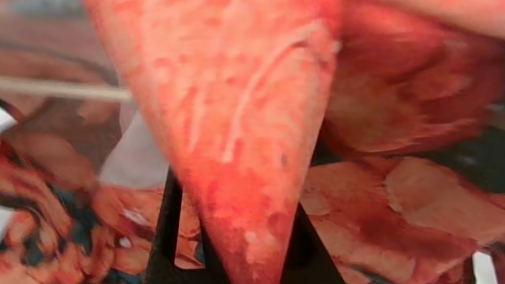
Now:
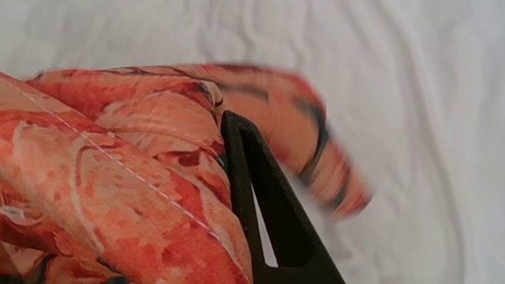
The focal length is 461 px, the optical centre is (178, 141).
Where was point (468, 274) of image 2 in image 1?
out of view
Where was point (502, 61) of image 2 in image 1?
out of view
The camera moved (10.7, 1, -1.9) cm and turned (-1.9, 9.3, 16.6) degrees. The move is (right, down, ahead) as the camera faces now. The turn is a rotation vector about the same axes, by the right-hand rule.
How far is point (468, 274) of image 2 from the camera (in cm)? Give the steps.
Match in image 1: out of view, so can't triangulate
Depth ≈ 41.6 cm
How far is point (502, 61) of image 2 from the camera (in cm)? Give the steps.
Match in image 1: out of view, so can't triangulate
Depth ≈ 45.5 cm
